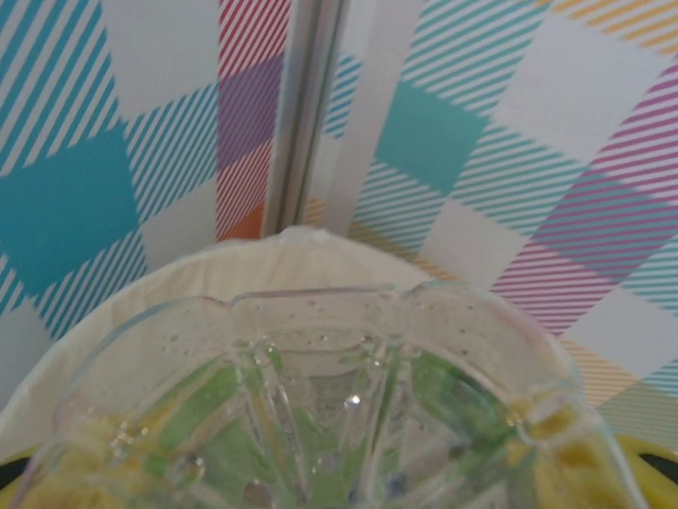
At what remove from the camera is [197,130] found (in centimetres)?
31.5

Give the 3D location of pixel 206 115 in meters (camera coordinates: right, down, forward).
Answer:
(-0.096, -0.107, 0.314)

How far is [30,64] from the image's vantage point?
18.5cm

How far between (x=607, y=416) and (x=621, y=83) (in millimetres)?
372

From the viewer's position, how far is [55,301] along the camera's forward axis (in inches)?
10.77

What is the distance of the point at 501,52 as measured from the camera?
319 millimetres

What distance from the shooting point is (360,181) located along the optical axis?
1.503 feet

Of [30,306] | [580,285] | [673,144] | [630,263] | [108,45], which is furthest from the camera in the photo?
[580,285]

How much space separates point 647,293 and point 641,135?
15.0cm

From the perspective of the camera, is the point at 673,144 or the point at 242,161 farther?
the point at 242,161

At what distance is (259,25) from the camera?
0.31m

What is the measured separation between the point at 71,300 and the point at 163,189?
102mm

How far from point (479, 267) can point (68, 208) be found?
1.231ft

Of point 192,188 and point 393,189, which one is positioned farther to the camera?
point 393,189

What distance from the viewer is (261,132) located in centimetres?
40.1

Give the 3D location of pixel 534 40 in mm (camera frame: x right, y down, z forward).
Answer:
(149, -159, 304)

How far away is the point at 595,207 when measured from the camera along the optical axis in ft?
1.15
